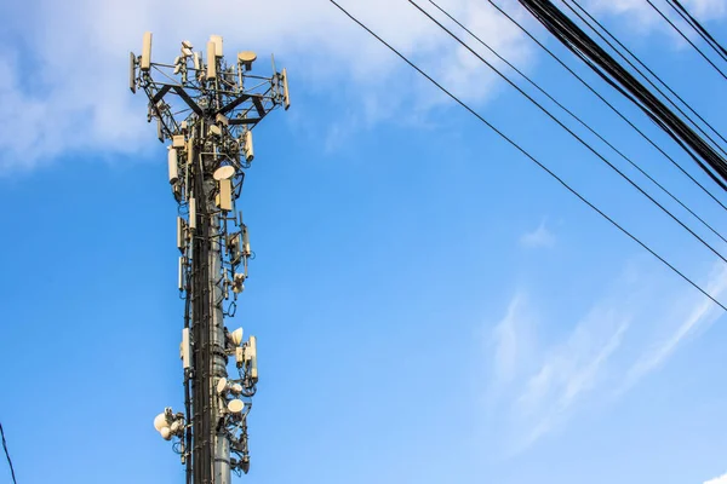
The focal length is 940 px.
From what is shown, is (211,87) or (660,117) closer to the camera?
(660,117)

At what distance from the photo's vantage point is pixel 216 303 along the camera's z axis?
45.6ft

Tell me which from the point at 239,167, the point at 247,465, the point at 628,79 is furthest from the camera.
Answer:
the point at 239,167

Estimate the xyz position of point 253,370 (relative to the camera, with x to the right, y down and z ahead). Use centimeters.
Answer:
(-155, 183, 1338)

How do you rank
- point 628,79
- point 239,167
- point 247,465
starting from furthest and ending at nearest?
point 239,167 > point 247,465 > point 628,79

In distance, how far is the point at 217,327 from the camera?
13633 mm

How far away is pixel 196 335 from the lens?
13531 mm

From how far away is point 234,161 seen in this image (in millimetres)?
15414

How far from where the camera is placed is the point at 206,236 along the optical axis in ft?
47.4

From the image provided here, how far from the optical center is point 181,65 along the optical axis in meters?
15.7

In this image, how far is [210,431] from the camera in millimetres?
12625

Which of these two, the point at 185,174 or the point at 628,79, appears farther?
the point at 185,174

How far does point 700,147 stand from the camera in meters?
10.1

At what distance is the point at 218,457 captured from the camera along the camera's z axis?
1252 cm

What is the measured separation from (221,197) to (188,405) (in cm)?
337

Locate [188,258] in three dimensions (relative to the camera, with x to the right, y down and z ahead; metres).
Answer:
(-2.68, 0.25, 14.45)

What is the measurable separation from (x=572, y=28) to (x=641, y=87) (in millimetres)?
996

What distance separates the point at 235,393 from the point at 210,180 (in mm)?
3833

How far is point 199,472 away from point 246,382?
5.01 ft

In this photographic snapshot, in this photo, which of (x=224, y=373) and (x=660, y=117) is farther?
(x=224, y=373)

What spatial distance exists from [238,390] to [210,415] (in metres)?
0.53

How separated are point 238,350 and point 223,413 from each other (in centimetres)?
114

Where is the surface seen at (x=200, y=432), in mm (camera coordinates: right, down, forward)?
(-2191, 2565, 12695)
